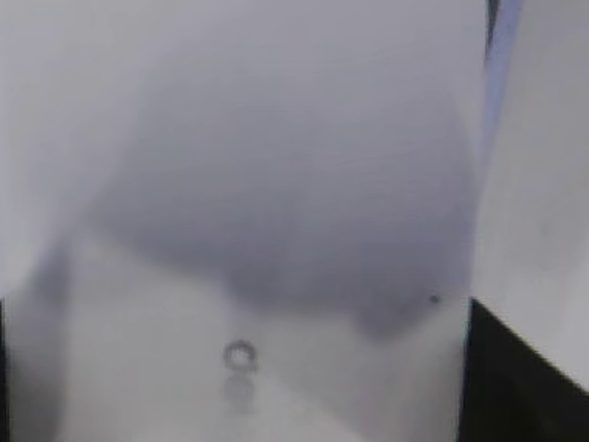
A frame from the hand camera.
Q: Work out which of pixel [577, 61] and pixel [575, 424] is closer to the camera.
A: pixel [575, 424]
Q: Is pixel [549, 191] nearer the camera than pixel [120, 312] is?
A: no
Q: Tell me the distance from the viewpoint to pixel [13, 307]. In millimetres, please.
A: 94
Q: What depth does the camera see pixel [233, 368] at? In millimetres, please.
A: 99
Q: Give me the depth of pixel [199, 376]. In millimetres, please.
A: 99
